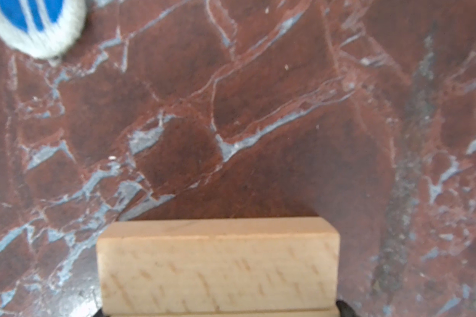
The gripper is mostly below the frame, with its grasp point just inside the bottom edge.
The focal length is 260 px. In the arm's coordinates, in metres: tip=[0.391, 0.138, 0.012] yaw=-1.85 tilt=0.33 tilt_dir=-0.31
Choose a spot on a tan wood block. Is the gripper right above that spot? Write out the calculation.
Tan wood block: at (243, 264)
Where the gripper would land: (219, 312)
Gap right in the picture ≈ 0.007 m
Gap up in the picture ≈ 0.025 m
Picture right, in the arm's axes = (cos(yaw), sin(yaw)) = (cos(-1.85), sin(-1.85)) = (-0.276, -0.961)
Picture up, in the arm's axes = (-sin(yaw), cos(yaw)) = (0.961, -0.276)
Move = gap right × picture right + gap up × picture up = 0.007 × (-0.276, -0.961) + 0.025 × (0.961, -0.276) = (0.022, -0.014) m
New position = tip + move = (0.391, 0.138) + (0.022, -0.014) = (0.413, 0.124) m
Length of the move = √(0.022² + (-0.014)²) = 0.026 m
Lined up (within 0.02 m)? 0.026 ≥ 0.02, so no
